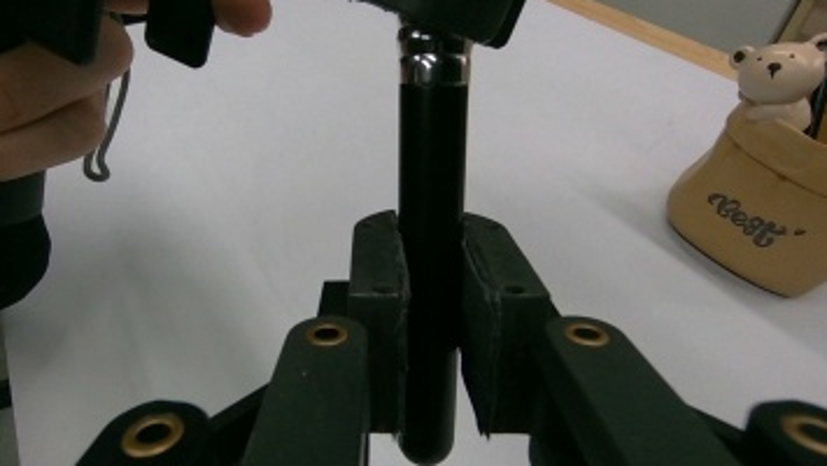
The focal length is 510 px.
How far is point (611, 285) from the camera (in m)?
0.243
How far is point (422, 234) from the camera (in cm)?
8.5
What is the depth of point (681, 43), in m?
0.494
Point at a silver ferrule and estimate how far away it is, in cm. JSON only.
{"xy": [434, 61], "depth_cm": 7.6}
